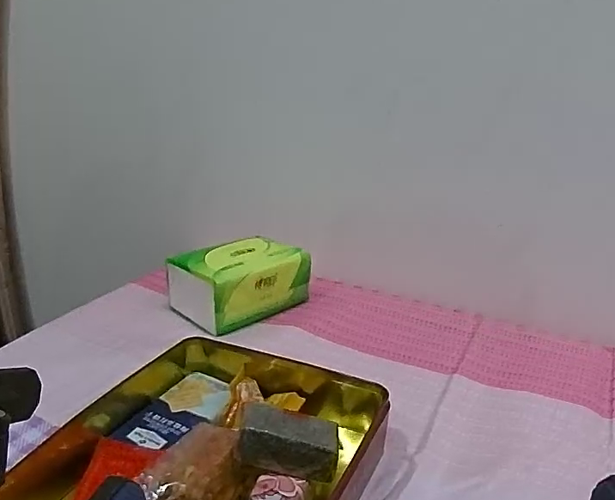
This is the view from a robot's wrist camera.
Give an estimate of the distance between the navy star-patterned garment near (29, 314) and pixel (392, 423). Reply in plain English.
I'd need a view that shows the navy star-patterned garment, and this one doesn't.

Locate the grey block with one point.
(287, 442)

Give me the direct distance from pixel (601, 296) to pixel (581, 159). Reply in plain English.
About 15 cm apart.

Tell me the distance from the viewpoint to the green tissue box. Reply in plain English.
53 cm.

